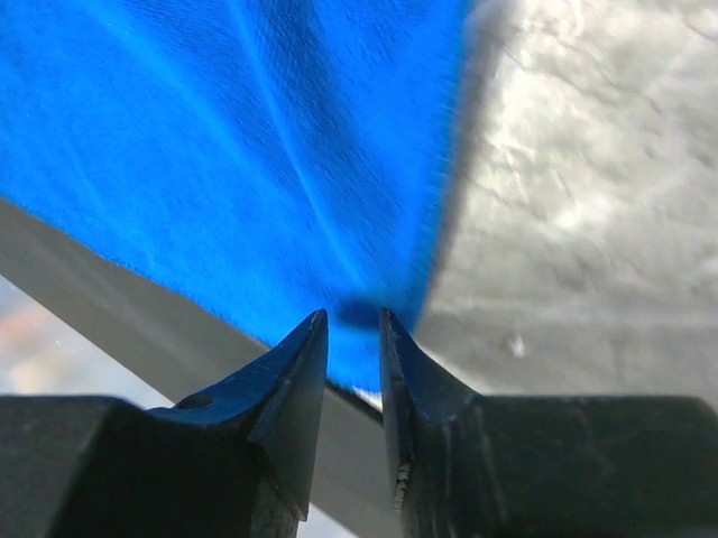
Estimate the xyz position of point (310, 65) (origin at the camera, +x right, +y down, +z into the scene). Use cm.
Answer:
(-1.6, -5.5, 12.0)

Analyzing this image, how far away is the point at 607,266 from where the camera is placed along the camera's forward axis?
4.43 inches

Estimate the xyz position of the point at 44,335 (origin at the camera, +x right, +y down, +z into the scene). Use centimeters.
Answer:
(-26.8, 5.6, 36.0)

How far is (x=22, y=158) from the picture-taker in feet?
0.71

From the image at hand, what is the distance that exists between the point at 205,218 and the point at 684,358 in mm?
169

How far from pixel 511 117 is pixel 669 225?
44mm

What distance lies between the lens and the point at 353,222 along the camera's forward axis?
14.3 cm

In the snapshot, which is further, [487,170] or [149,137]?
[149,137]

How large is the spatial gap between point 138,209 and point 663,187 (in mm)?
196

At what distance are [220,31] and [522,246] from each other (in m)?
0.11

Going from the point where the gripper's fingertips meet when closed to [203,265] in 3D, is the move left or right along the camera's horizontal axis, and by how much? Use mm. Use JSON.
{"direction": "left", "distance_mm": 67}

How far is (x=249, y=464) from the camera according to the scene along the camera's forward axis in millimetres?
62

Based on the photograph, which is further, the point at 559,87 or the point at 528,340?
the point at 528,340

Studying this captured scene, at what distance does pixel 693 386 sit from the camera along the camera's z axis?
11.9 centimetres

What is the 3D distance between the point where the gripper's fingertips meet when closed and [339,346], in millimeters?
32

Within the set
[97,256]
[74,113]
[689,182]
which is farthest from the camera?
[97,256]

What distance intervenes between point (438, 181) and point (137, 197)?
0.14m

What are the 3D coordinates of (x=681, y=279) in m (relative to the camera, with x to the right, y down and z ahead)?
(0.076, 0.003, 0.106)

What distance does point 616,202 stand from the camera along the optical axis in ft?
0.34

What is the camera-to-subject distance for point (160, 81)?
0.501 feet

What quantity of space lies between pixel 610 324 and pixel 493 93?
70 mm

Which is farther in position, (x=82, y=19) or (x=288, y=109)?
(x=82, y=19)

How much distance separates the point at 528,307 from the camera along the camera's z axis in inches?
5.14

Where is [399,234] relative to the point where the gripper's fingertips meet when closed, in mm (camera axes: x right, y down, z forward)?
(15, -29, -12)

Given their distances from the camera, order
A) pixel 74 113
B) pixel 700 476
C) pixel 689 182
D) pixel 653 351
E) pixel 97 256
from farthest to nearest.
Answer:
pixel 97 256 > pixel 74 113 > pixel 653 351 > pixel 689 182 > pixel 700 476

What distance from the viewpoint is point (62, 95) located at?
0.591 feet

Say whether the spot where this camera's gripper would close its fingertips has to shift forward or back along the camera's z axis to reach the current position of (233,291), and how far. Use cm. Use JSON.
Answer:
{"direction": "forward", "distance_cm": 4.6}
